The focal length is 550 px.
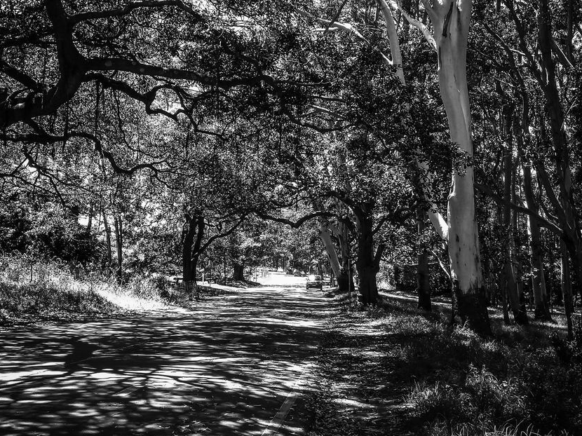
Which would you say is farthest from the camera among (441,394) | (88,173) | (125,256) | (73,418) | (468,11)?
(125,256)

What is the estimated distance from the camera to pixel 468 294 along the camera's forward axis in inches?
512

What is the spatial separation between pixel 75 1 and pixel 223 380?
10291 millimetres

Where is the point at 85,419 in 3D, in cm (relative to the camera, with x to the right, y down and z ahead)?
(-222, 218, 598)

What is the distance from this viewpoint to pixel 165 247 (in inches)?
1779

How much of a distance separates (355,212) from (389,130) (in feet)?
40.6

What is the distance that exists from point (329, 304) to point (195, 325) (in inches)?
642

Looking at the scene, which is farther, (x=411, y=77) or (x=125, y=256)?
(x=125, y=256)

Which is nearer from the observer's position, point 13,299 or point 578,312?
point 13,299

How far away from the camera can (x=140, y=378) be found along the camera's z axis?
27.0ft

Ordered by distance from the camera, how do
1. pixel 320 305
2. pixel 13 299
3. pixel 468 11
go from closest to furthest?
1. pixel 468 11
2. pixel 13 299
3. pixel 320 305

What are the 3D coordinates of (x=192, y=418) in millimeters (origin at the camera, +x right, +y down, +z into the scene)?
(-1145, 2324, 6447)

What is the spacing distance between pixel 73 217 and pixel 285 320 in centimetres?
1346

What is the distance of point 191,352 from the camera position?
11.2 meters

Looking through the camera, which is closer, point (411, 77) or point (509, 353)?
point (509, 353)

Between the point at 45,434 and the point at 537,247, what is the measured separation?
903 inches

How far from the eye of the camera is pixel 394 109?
44.5 feet

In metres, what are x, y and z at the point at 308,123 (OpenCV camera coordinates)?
(0.50, -2.74, 16.05)

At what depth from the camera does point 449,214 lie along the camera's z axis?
1344 cm

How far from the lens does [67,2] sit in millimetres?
13368

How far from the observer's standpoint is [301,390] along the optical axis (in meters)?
8.64

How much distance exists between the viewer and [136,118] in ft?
67.7

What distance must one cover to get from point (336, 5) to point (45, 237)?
74.9 feet
